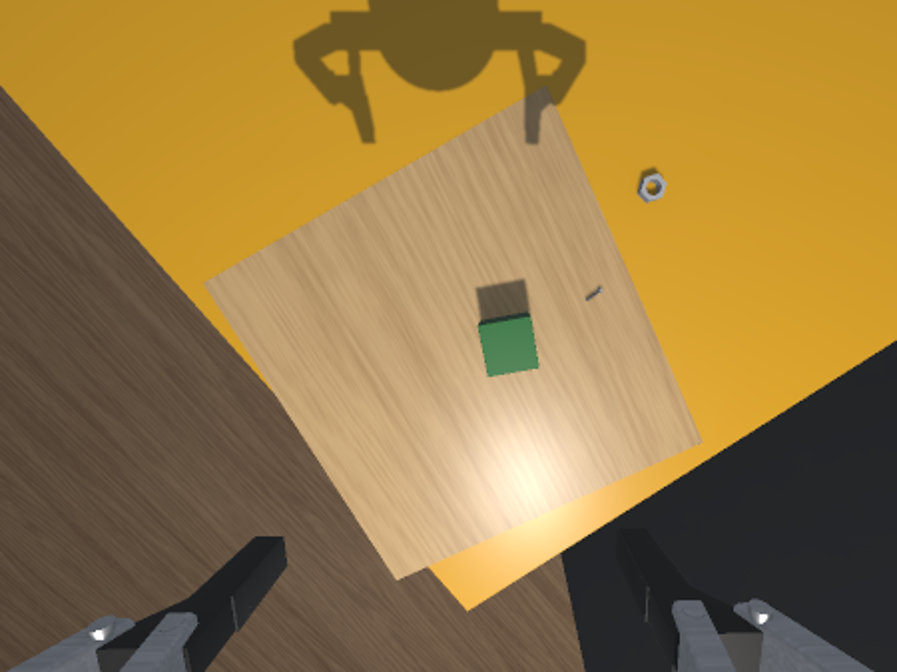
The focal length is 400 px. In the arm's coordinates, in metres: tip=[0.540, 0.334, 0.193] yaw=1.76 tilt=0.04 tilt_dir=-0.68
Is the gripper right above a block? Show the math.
Block: pixel (509, 343)
Where the gripper would land: (486, 366)
Gap right in the picture ≈ 0.022 m
Gap up in the picture ≈ 0.028 m
Picture right, in the arm's axes = (cos(yaw), sin(yaw)) = (cos(1.76), sin(1.76)) = (-0.188, 0.982)
Picture up, in the arm's axes = (-sin(yaw), cos(yaw)) = (-0.982, -0.188)
Move = gap right · picture right + gap up · picture up = 0.022 · (-0.188, 0.982) + 0.028 · (-0.982, -0.188) = (-0.032, 0.016) m
New position = tip + move = (0.540, 0.334) + (-0.032, 0.016) = (0.508, 0.350) m
Length of the move = √((-0.032)² + 0.016²) = 0.036 m
Lined up (within 0.02 m)? 0.036 ≥ 0.02, so no
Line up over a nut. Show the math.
Nut: pixel (658, 184)
Where the gripper would land: (486, 366)
Gap right in the picture ≈ 0.150 m
Gap up in the picture ≈ 0.158 m
Picture right, in the arm's axes = (cos(yaw), sin(yaw)) = (cos(1.76), sin(1.76)) = (-0.188, 0.982)
Picture up, in the arm's axes = (-sin(yaw), cos(yaw)) = (-0.982, -0.188)
Move = gap right · picture right + gap up · picture up = 0.150 · (-0.188, 0.982) + 0.158 · (-0.982, -0.188) = (-0.183, 0.118) m
New position = tip + move = (0.540, 0.334) + (-0.183, 0.118) = (0.357, 0.452) m
Length of the move = √((-0.183)² + 0.118²) = 0.218 m
Already lined up (within 0.02 m)? 0.218 ≥ 0.02, so no
